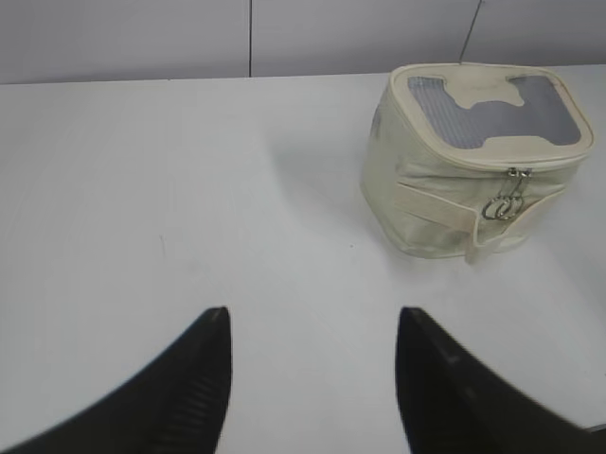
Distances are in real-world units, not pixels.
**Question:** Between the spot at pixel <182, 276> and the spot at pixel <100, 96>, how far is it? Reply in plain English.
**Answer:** About 34.0 centimetres apart.

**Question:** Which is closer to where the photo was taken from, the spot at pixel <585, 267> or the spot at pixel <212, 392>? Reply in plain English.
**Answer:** It looks like the spot at pixel <212, 392> is nearer.

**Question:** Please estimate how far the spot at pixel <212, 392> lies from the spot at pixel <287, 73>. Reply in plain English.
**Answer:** Roughly 71.3 centimetres.

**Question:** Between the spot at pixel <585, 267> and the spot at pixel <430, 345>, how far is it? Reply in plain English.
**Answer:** Close to 47.2 centimetres.

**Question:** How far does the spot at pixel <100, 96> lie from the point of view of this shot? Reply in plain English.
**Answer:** Depth: 64.2 centimetres.

